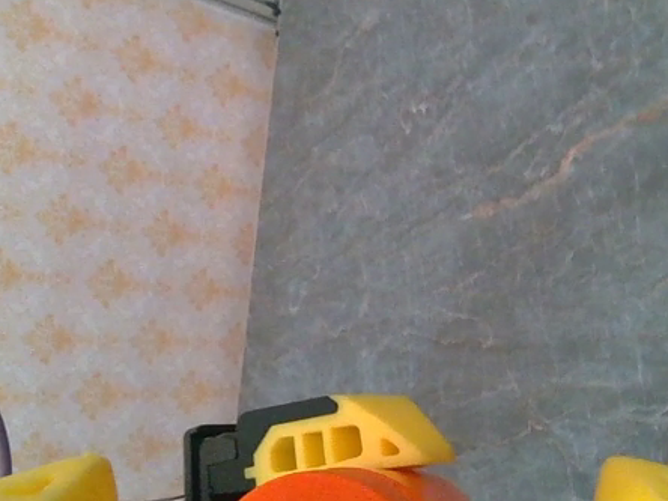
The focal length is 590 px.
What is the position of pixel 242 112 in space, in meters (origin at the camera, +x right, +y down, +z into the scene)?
(-0.128, -0.195, 0.839)

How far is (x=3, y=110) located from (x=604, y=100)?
2.056 ft

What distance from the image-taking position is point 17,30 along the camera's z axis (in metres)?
0.680

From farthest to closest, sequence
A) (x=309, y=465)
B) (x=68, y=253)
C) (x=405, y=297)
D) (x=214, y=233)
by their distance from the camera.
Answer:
1. (x=214, y=233)
2. (x=68, y=253)
3. (x=405, y=297)
4. (x=309, y=465)

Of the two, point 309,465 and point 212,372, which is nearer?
point 309,465

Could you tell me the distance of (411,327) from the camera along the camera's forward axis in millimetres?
507

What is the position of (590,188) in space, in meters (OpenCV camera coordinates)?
(0.169, -0.041, 0.381)

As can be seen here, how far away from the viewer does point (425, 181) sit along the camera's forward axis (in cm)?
51.4

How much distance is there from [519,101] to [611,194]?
11.0 cm

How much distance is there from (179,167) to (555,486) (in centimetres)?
60.5

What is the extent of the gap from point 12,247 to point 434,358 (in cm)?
50.2

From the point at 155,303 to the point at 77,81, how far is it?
288mm

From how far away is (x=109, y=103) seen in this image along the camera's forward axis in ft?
2.425

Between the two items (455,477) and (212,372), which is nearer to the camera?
(455,477)

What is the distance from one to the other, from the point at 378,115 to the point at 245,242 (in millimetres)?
339

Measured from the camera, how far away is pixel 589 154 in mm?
385

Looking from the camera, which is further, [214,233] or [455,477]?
[214,233]

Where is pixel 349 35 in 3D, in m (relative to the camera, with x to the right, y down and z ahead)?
(0.017, -0.231, 0.637)

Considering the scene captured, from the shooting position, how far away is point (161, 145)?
2.549 ft

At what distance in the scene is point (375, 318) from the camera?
0.550m

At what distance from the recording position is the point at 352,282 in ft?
1.920

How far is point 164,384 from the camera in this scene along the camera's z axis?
0.788 meters

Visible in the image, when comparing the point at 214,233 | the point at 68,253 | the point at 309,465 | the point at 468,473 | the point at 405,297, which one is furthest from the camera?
the point at 214,233
